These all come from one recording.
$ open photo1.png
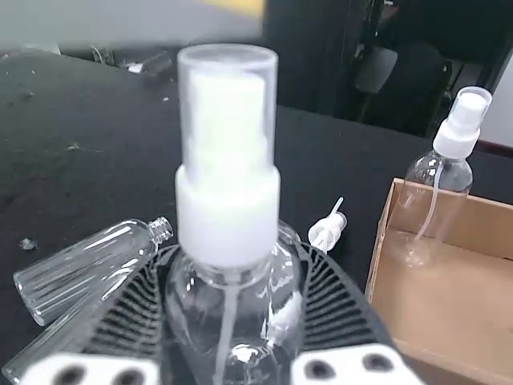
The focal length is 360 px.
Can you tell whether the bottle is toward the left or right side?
right
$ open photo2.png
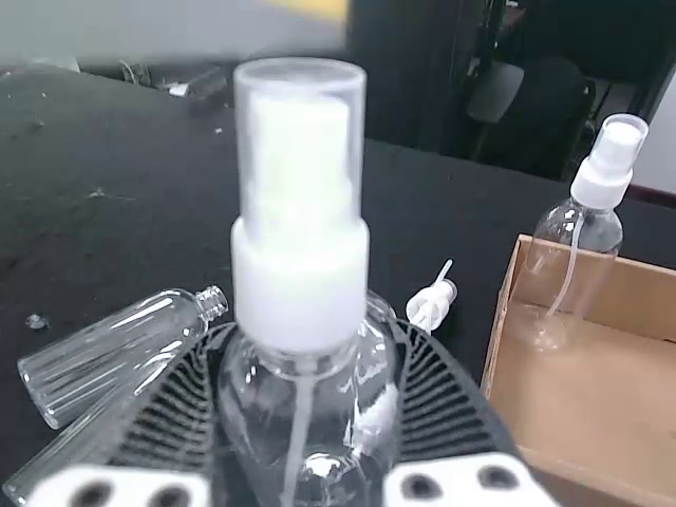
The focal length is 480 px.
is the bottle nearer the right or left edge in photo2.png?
right
